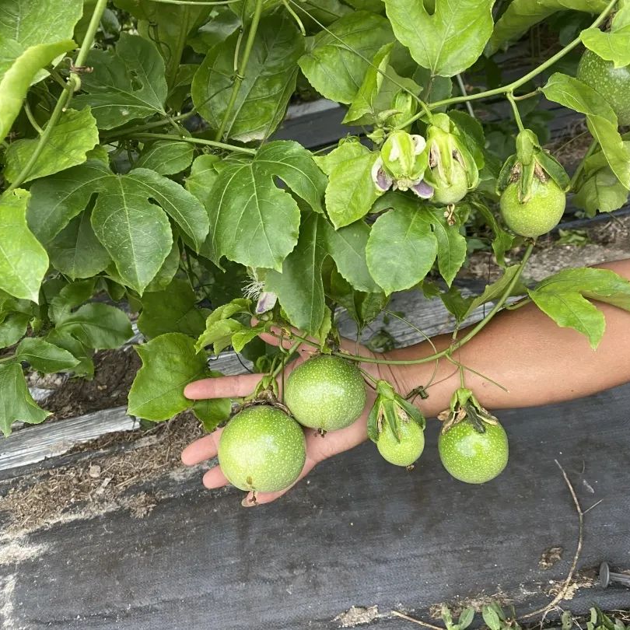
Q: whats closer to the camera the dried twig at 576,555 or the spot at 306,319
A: For the dried twig at 576,555 versus the spot at 306,319, closer to the camera is the spot at 306,319.
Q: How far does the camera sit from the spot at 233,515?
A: The spot at 233,515 has a depth from the camera of 94.0 cm.
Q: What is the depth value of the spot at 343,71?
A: The range from the camera to the spot at 343,71 is 53.0 cm.
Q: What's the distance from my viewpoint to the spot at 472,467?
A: In camera coordinates, the spot at 472,467 has a depth of 58.7 cm.
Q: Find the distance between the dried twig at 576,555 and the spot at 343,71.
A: The distance from the dried twig at 576,555 to the spot at 343,71 is 58.6 cm.
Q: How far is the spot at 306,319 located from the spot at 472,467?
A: The estimated distance from the spot at 472,467 to the spot at 306,319 is 18.6 cm.
